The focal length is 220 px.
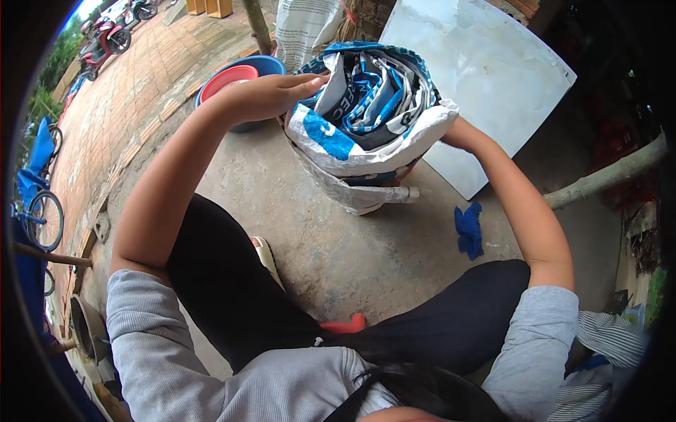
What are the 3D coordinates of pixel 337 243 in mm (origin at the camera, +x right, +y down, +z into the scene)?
(-18, 107, 684)

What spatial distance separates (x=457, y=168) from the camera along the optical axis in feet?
2.25

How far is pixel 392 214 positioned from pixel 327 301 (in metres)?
0.35

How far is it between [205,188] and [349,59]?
0.73m

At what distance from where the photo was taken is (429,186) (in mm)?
713

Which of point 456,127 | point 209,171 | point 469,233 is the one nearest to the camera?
point 456,127

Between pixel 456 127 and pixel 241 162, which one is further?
pixel 241 162

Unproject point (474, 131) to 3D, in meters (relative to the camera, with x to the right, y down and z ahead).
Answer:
(0.212, -0.126, 0.288)

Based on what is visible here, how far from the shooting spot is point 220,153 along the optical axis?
29.93 inches

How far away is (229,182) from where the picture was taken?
2.390 ft

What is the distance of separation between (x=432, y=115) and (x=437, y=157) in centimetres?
60.8

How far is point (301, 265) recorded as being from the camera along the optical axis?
670 mm

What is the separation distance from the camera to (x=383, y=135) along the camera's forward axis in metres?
0.23

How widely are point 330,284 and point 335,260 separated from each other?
7.9 cm

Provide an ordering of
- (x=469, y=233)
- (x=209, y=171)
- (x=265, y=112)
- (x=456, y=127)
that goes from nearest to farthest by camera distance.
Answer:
(x=265, y=112) → (x=456, y=127) → (x=469, y=233) → (x=209, y=171)

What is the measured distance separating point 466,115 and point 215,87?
0.95 meters

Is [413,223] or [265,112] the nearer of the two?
[265,112]

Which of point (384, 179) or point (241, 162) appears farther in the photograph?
point (241, 162)

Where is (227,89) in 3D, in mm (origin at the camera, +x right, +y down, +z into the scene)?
(-118, -123, 174)

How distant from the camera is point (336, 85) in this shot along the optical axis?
9.15 inches

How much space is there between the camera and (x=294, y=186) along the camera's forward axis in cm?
73.2

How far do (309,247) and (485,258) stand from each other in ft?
2.06

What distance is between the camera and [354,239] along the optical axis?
0.68 meters
